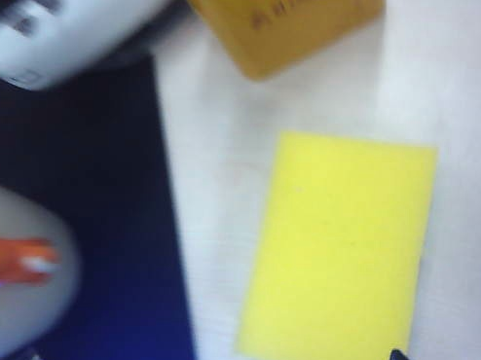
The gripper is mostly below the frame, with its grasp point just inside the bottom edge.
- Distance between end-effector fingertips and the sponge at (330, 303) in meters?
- I estimate 0.091 metres.
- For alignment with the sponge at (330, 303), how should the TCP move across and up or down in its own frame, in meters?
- It's 0.038 metres right and 0.051 metres down in the gripper's frame.
